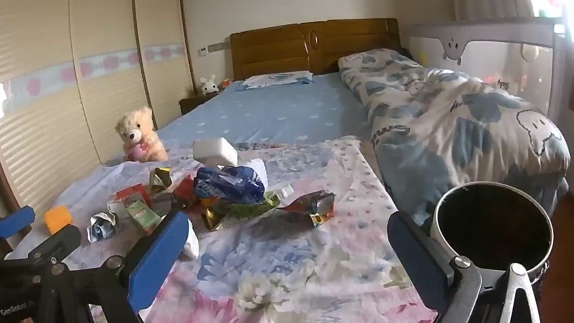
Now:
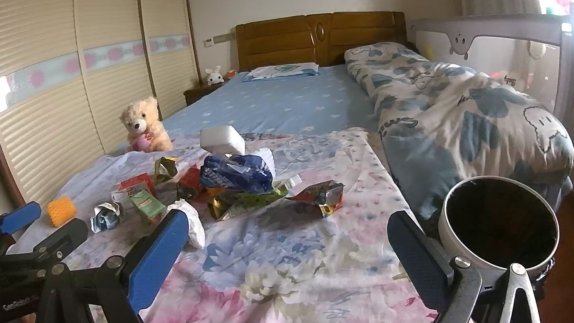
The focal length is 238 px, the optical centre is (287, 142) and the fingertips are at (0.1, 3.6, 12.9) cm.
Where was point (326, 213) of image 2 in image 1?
[318, 222]
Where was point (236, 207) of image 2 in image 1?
[229, 217]
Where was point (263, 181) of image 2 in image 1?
[254, 192]
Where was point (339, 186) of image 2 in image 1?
[330, 196]
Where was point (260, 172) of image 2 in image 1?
[251, 183]
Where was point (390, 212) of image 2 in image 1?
[383, 218]
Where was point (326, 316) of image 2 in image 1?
out of view
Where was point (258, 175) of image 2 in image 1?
[250, 186]
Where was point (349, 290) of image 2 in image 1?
[340, 297]
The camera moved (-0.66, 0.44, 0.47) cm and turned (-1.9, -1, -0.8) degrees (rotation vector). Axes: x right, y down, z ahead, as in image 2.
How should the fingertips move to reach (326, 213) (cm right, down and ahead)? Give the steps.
Match in image 1: (318, 222)
Lens distortion: small
Corrected for the turn = (318, 222) rotated by (1.9, 1, 0.8) degrees = (321, 214)
Parallax in x = 321 - 326 = -5 px, too small to triangulate
Estimated depth ≈ 29.5 cm
Right of the camera ≈ 5.1 cm
Down from the camera ≈ 9.1 cm
Offset = (right, down, depth) - fingertips = (5.1, 9.1, 29.5) - (0.1, 3.6, 12.9) = (5.0, 5.5, 16.6) cm
Between the fingers? no
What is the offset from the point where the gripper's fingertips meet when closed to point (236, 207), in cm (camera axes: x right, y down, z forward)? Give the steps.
Match in image 1: (229, 217)
Lens distortion: small
Corrected for the turn = (229, 217) rotated by (1.9, 1, 0.8) degrees = (233, 207)
Parallax in x = 233 - 236 = -3 px, too small to triangulate
Estimated depth ≈ 33.8 cm
Right of the camera ≈ -7.6 cm
Down from the camera ≈ 9.5 cm
Offset = (right, down, depth) - fingertips = (-7.6, 9.5, 33.8) - (0.1, 3.6, 12.9) = (-7.7, 5.9, 20.9) cm
Between the fingers? no
